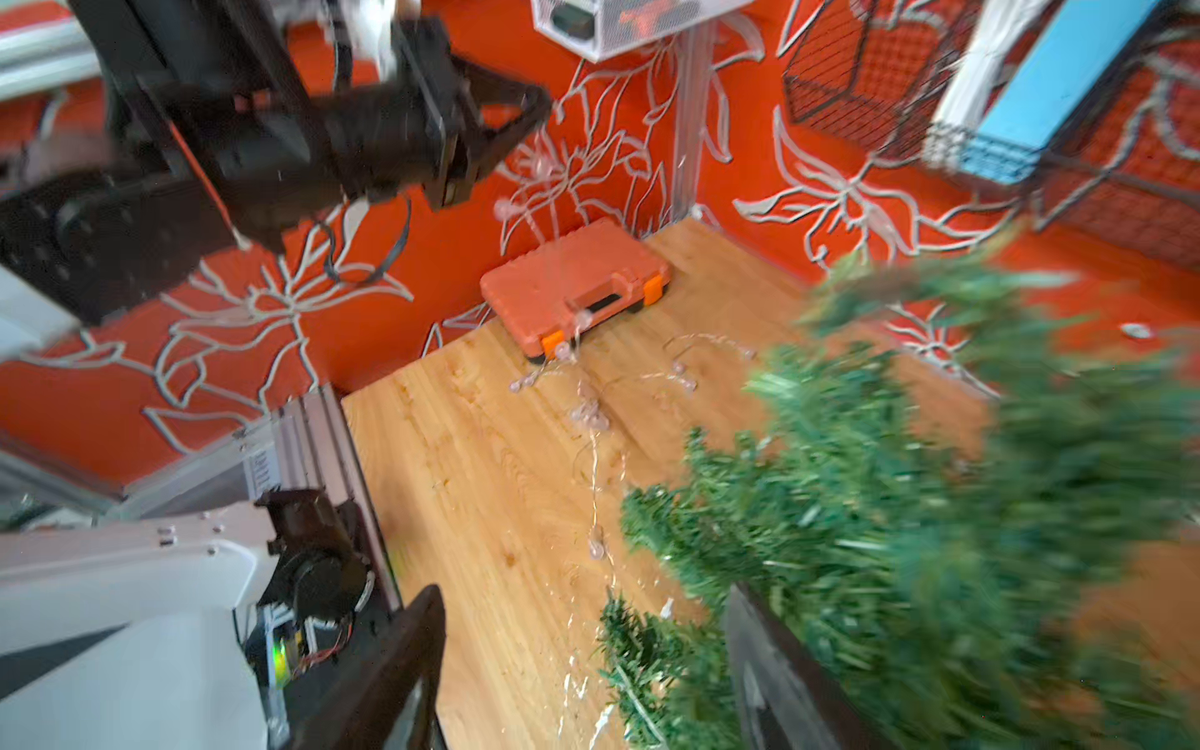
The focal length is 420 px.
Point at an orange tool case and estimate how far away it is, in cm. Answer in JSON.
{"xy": [594, 272], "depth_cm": 68.1}
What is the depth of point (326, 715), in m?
0.062
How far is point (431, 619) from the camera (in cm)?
8.6
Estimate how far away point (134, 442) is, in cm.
55.7
